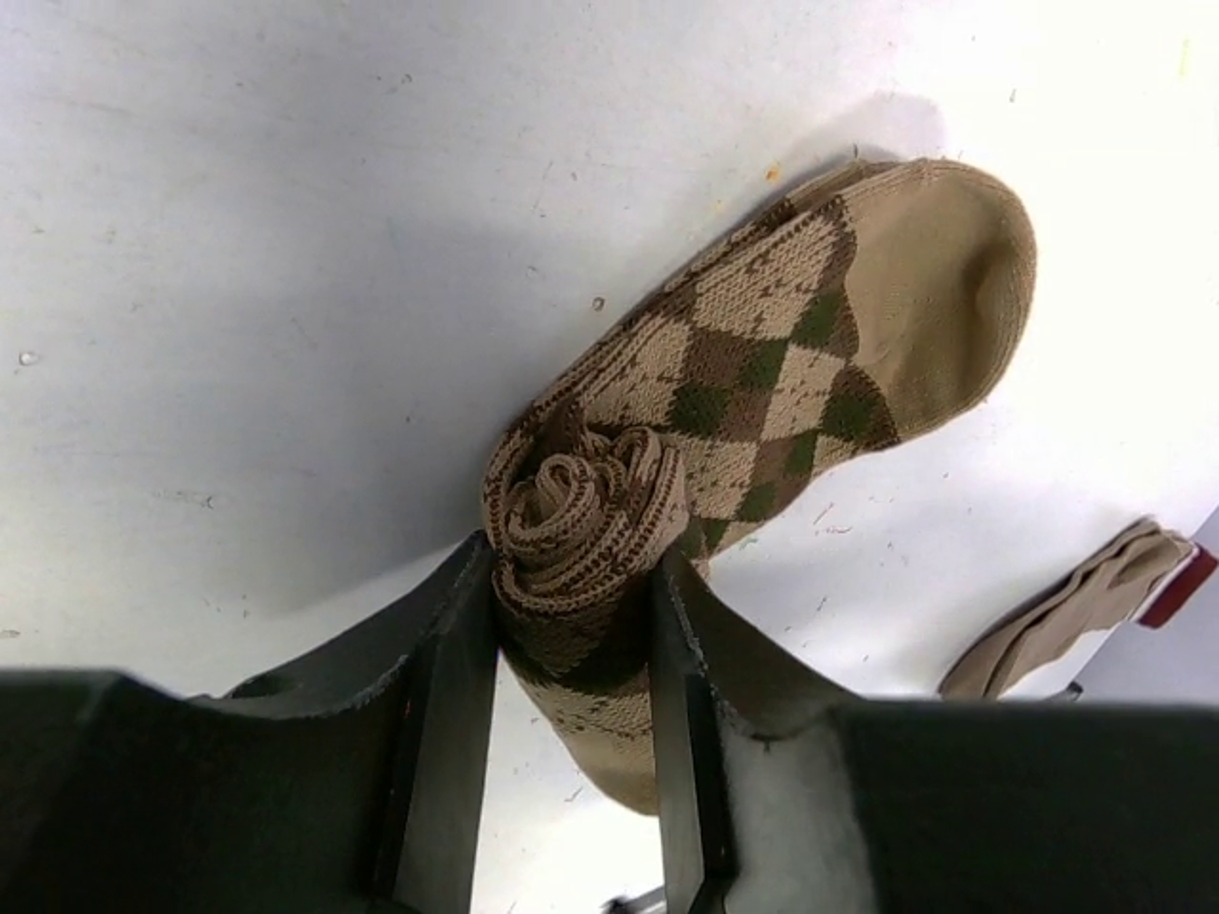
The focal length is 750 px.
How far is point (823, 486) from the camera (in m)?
0.223
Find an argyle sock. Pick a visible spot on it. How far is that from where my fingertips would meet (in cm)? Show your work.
Where the fingertips would meet: pixel (577, 550), depth ~ 14.9 cm
Argyle sock: pixel (852, 318), depth ~ 15.8 cm
Ahead = object depth - fingertip depth = 15.8 - 14.9 = 0.9 cm
Right of the fingertips ~ 5.8 cm
Down from the fingertips ~ -4.8 cm
Distance = sqrt(ahead**2 + right**2 + down**2) = sqrt(0.9**2 + 5.8**2 + (-4.8)**2) = 7.6 cm
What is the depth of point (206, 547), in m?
0.126
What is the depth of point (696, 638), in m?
0.093
